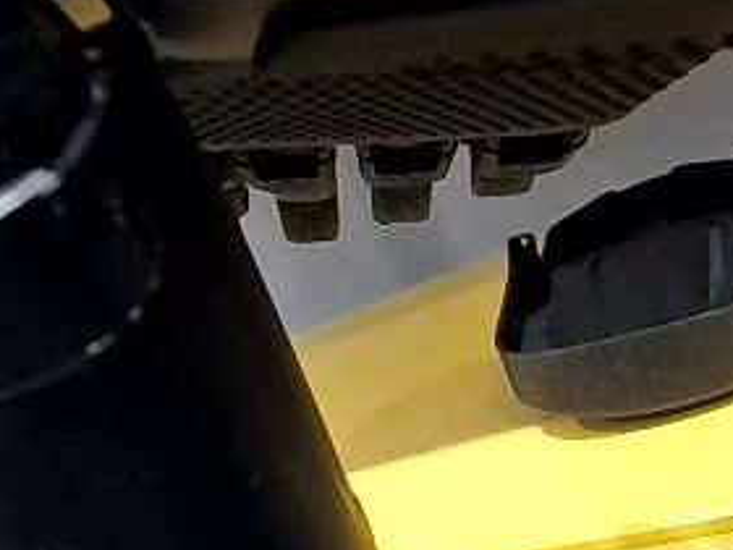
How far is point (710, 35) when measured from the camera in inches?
2.83

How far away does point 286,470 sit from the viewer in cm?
7.0

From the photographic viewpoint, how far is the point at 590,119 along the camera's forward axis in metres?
0.092

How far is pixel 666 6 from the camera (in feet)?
0.219

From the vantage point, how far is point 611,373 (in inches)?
10.91

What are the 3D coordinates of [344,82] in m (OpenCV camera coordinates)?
(-0.002, -0.017, 0.078)

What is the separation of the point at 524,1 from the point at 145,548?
52 millimetres

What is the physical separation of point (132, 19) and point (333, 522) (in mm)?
46

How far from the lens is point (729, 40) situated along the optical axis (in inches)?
2.88

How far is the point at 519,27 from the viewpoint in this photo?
0.229ft

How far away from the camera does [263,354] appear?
0.070 m

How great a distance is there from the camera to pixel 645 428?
0.911ft

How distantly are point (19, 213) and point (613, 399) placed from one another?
0.254 metres

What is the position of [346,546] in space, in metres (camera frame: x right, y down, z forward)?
(-0.002, 0.027, 0.075)

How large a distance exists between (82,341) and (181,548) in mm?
19

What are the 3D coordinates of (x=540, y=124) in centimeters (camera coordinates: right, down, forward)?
(1.9, -1.6, 9.2)

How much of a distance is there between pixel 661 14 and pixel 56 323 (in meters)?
0.052
